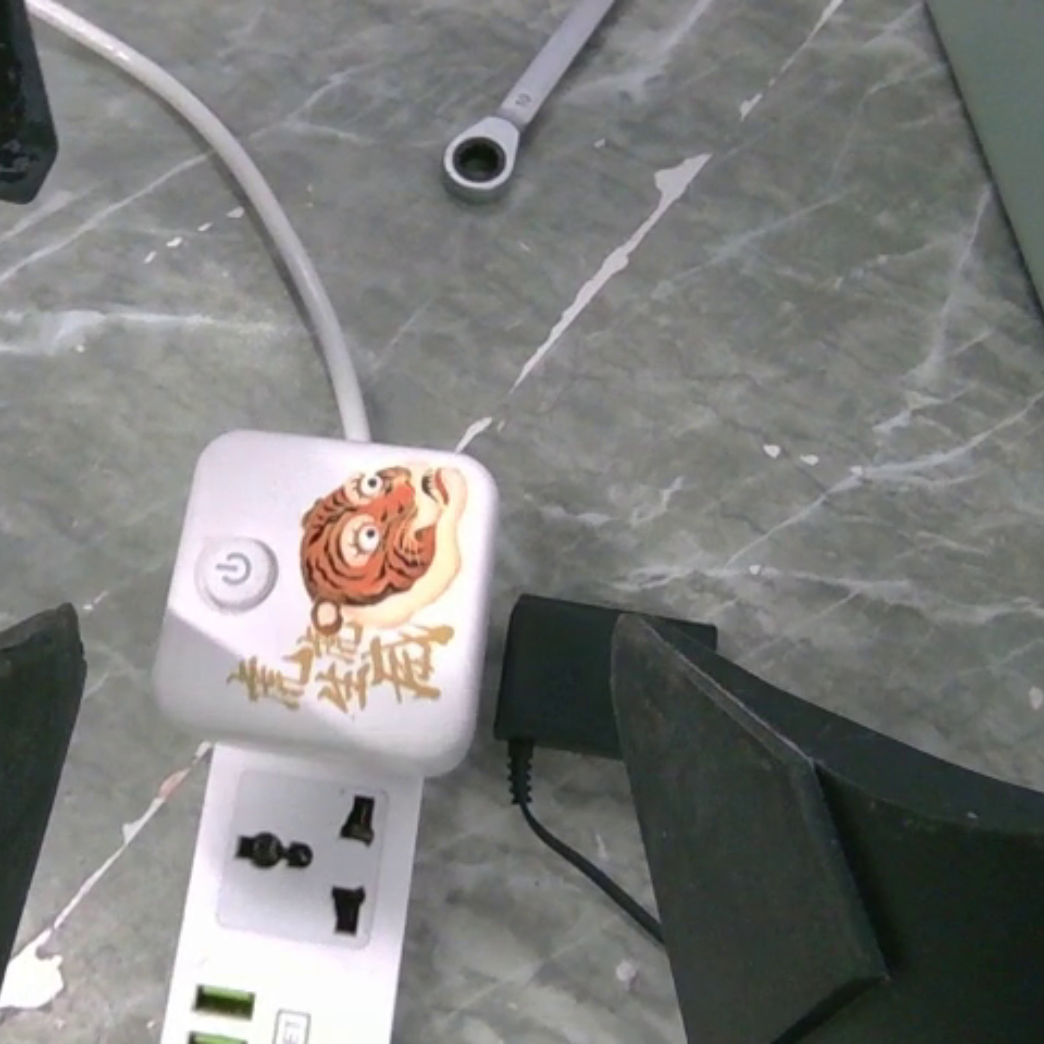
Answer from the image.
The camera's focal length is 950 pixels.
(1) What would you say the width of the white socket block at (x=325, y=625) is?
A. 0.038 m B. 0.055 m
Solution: B. 0.055 m
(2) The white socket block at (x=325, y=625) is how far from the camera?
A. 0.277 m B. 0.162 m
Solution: B. 0.162 m
